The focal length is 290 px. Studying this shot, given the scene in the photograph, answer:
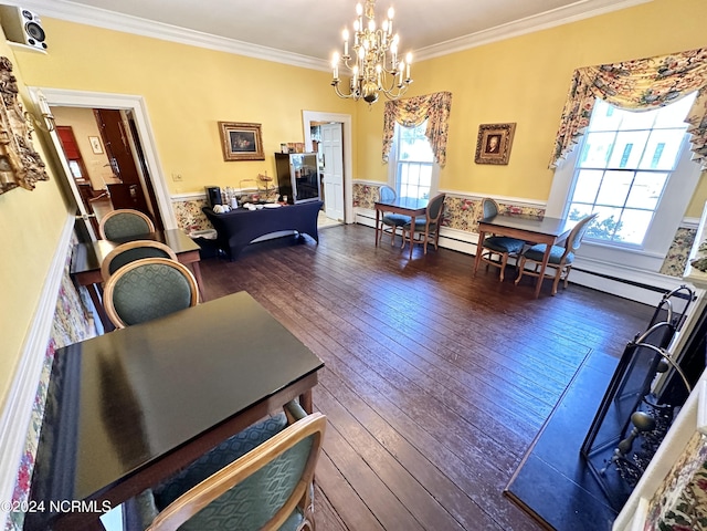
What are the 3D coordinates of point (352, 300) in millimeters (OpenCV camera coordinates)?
(-6, 374, 3076)

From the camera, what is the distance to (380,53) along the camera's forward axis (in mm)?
2291

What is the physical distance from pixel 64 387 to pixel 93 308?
5.90ft

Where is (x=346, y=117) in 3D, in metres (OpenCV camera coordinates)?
(-0.13, -2.72, 5.27)

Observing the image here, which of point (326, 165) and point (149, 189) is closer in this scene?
point (149, 189)

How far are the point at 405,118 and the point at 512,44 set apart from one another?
158cm

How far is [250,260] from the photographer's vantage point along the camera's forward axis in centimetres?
416

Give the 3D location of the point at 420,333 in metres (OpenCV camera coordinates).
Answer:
(0.59, 0.60, 2.52)

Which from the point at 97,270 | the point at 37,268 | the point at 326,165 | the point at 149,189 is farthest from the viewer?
the point at 326,165

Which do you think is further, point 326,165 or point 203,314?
point 326,165

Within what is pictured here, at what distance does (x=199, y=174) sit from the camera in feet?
13.1

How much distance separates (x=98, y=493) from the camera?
27.6 inches

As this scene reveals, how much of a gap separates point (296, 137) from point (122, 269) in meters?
3.94

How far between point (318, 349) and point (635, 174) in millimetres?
3502

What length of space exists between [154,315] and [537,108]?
166 inches

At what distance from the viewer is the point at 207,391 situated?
975 millimetres

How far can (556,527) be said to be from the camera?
125 centimetres

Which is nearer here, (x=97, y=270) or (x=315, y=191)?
(x=97, y=270)

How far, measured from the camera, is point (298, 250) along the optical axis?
14.9ft

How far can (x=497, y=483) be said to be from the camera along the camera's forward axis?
55.4 inches

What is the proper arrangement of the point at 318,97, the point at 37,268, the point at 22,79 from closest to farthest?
1. the point at 37,268
2. the point at 22,79
3. the point at 318,97

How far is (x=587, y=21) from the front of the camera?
2.83 meters

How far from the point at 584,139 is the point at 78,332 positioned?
4.74 m
